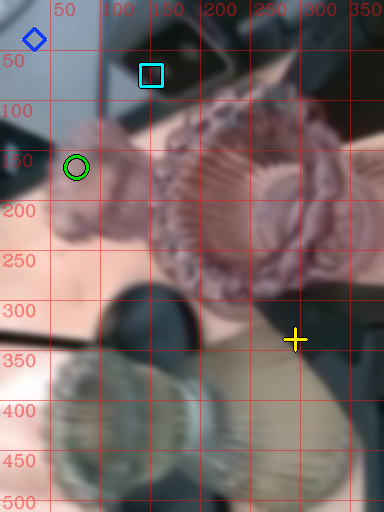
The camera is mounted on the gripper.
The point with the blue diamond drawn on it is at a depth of 2.364 m.
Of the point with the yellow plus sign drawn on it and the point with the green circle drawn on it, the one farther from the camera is the point with the green circle drawn on it.
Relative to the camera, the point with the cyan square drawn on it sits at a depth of 0.224 m.
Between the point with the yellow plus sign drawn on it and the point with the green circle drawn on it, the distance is 0.096 m.
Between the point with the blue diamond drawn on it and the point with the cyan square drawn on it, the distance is 2.485 m.
